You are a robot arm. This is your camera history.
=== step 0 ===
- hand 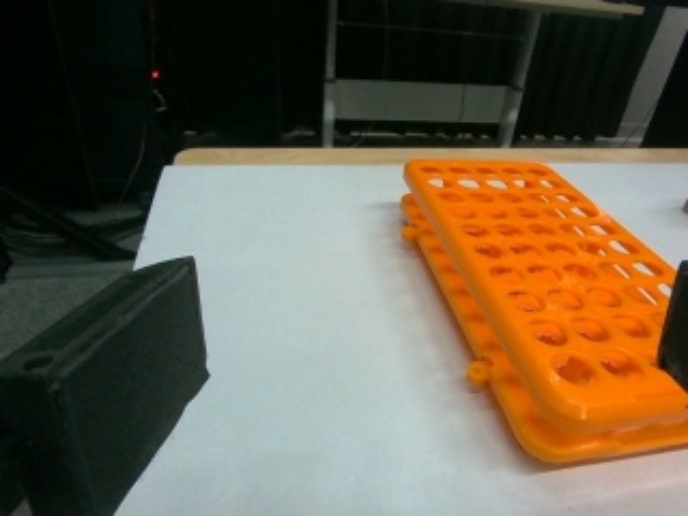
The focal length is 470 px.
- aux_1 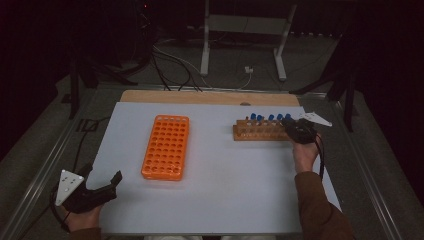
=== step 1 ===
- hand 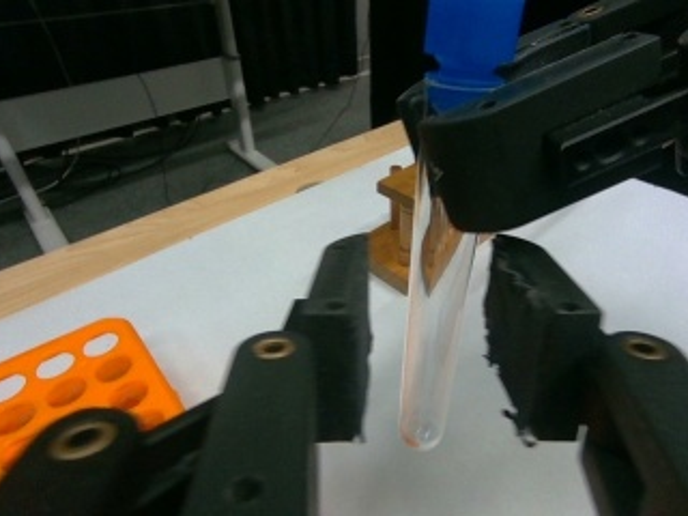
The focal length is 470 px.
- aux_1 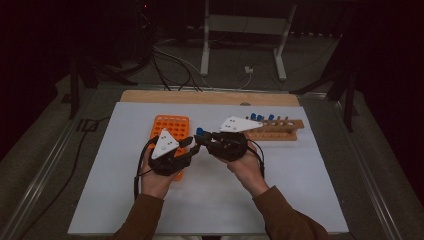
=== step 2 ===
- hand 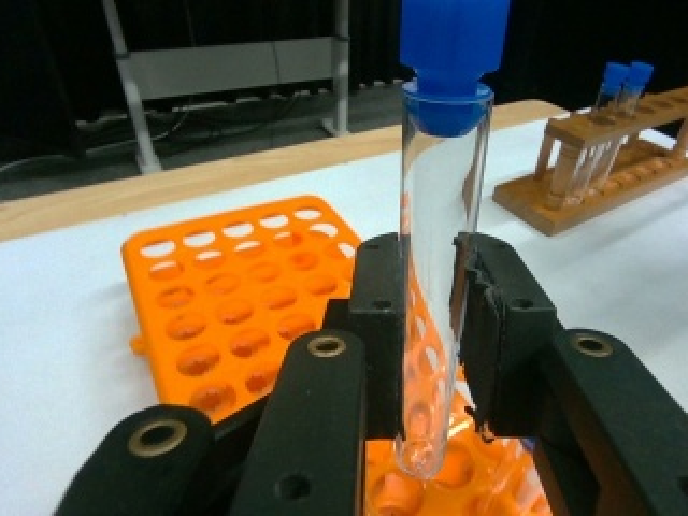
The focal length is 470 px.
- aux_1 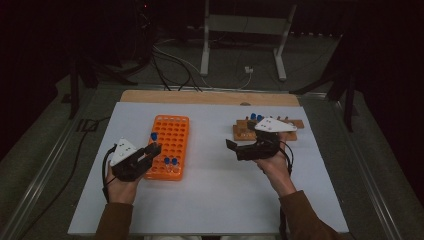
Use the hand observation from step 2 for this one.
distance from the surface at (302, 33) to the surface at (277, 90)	0.31 m
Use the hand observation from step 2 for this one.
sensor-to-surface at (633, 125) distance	0.34 m
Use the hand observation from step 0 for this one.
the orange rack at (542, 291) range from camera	0.23 m
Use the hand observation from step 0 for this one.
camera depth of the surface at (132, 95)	1.31 m
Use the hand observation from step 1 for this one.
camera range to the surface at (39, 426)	0.23 m
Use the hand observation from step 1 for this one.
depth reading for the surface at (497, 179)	0.08 m
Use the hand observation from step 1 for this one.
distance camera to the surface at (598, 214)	0.43 m
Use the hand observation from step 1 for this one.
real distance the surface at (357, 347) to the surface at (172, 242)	0.42 m
